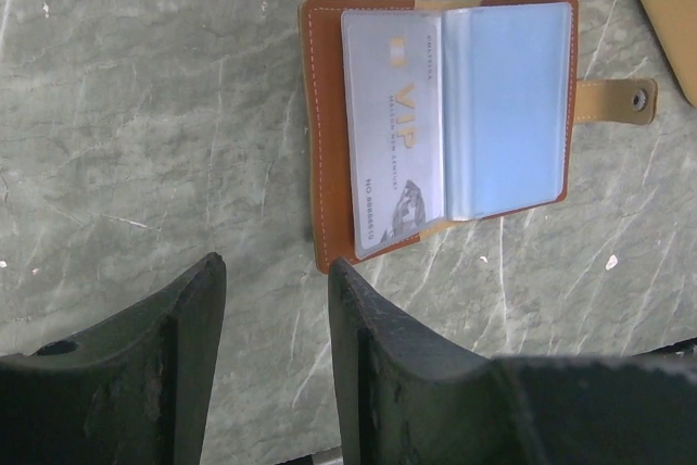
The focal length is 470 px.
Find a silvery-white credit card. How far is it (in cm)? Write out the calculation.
Pixel: (390, 38)
Edges: (390, 11), (397, 241)
Span in pixels = sqrt((397 - 390)^2 + (241 - 11)^2) = 230 px
True span: about 9.2 cm
Distance from the camera = focal length * true span / span in pixels = 470 * 9.2 / 230 = 18.8 cm
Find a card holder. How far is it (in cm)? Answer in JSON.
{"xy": [498, 54], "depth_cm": 20.9}
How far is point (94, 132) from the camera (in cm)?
16.8
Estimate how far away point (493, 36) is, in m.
0.20
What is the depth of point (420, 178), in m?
0.20
